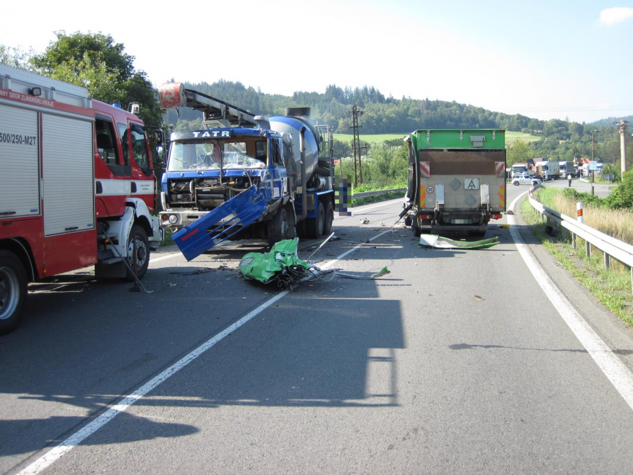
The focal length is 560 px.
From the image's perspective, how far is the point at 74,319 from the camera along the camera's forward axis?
7004 mm

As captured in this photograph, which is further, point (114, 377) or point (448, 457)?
point (114, 377)

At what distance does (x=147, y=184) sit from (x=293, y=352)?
5.66 meters

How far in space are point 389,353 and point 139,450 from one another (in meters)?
2.80

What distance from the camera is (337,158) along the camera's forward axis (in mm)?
22000

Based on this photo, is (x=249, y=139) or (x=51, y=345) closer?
(x=51, y=345)

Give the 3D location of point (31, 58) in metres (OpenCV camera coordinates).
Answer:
(-14.68, -9.23, 28.70)

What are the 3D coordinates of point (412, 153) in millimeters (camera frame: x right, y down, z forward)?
(2637, -2307, 15367)

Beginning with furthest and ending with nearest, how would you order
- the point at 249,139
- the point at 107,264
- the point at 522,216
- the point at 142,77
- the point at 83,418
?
the point at 142,77, the point at 522,216, the point at 249,139, the point at 107,264, the point at 83,418

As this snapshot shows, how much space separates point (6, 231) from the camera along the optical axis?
615 cm

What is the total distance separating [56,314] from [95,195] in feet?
5.96

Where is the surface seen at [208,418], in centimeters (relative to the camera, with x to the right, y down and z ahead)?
(-80, 134, 412)

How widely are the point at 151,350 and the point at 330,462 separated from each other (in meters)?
2.90

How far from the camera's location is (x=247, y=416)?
13.6 ft

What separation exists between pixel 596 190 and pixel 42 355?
202 ft

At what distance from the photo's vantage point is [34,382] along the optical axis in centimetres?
487

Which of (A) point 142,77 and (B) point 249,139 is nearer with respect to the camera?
(B) point 249,139

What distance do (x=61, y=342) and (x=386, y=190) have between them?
36.2m

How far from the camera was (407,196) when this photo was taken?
53.2ft

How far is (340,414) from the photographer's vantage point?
164 inches

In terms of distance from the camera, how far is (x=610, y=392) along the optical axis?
4582 mm

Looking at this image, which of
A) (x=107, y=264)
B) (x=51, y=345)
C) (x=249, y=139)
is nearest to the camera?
(x=51, y=345)

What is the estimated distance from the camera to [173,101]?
1118cm
